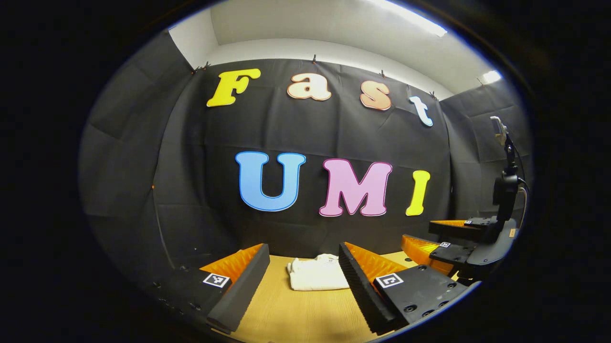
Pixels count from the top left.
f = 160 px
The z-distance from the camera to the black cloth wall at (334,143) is 28.1 inches.
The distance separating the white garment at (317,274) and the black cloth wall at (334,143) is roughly 27.4 inches.
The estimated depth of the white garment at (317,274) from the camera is 21.0 inches.
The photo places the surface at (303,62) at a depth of 28.8 inches.
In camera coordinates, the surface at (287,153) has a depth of 28.2 inches.
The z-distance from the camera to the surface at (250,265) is 3.7 inches.
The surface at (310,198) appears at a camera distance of 28.4 inches.
